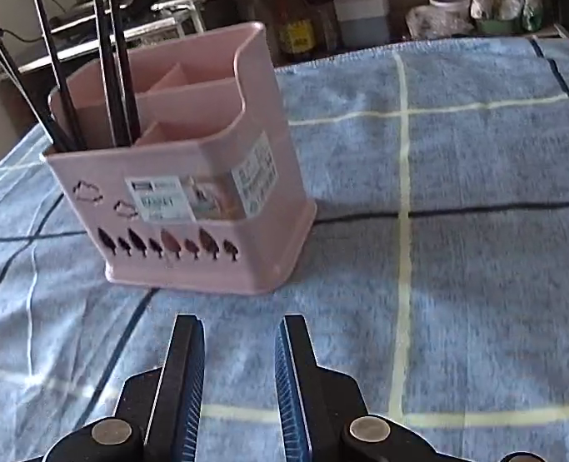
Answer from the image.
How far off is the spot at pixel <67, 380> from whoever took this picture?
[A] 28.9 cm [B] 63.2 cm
[A]
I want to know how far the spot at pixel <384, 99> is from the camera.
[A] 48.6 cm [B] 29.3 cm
[A]
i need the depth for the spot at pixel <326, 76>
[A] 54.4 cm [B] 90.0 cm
[A]
